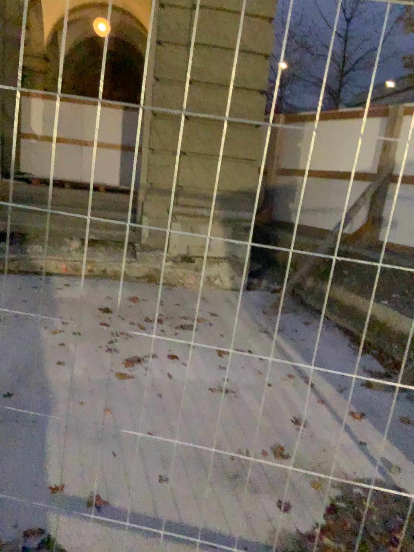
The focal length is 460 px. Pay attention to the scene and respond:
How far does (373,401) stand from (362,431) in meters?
0.61

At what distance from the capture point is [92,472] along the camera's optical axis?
2387 millimetres

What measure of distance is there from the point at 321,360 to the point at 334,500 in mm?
2480

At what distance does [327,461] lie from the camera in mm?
2762

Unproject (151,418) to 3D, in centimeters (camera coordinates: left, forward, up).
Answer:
(36, 296, -96)

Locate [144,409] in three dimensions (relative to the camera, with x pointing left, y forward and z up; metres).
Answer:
(0.41, 3.06, -0.94)

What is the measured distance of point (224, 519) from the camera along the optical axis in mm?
2172

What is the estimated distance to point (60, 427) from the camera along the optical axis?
2.77m

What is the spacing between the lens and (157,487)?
7.66ft

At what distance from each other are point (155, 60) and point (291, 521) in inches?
83.3

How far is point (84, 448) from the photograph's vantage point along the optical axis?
8.48 ft

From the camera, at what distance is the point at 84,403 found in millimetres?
3066

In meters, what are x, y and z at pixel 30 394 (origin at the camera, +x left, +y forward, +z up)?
(1.21, 3.13, -0.86)

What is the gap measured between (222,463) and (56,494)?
0.91 m

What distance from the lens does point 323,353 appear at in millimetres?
4949

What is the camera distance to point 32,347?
395 centimetres
